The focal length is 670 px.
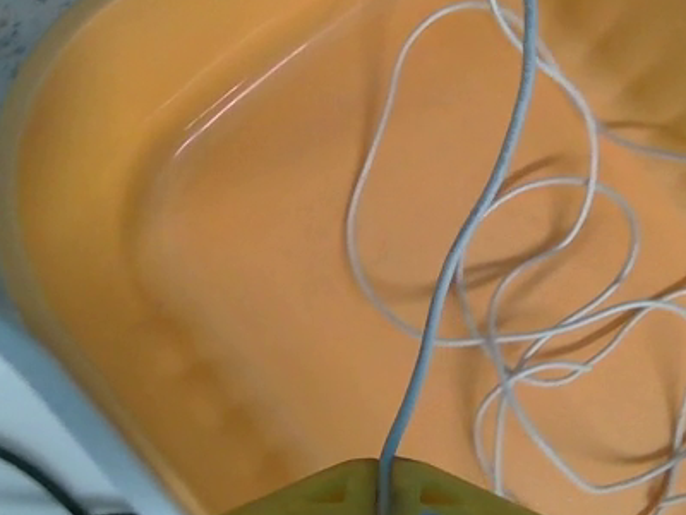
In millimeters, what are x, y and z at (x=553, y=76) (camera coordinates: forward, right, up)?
(193, 62, 53)

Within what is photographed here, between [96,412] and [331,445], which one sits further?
[331,445]

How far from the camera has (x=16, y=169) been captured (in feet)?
0.429

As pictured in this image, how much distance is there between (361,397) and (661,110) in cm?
11.7

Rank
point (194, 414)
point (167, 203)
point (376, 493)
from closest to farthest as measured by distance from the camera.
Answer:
point (376, 493), point (194, 414), point (167, 203)

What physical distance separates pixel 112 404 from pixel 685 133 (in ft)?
0.529

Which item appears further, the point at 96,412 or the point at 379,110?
the point at 379,110

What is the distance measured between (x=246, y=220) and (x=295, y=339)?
1.43 inches

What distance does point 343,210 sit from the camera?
0.632 ft

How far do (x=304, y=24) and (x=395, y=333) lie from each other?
0.090 meters

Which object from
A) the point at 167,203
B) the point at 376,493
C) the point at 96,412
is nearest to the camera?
the point at 376,493

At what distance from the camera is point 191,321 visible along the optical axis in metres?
0.185

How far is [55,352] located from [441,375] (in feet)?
0.345

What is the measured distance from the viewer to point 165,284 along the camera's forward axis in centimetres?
18.4

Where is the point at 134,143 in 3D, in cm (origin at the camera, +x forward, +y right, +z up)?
(16.7, -5.1, 2.8)

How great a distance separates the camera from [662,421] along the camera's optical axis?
0.626 feet

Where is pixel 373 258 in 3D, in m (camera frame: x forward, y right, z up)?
(0.192, 0.009, 0.000)

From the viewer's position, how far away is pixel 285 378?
0.619ft

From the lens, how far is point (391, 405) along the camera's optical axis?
7.46 inches

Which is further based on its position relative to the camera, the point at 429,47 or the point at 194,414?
the point at 429,47

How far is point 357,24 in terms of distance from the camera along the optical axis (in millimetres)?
192

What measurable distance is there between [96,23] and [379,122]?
0.084m

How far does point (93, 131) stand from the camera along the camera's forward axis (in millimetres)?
150
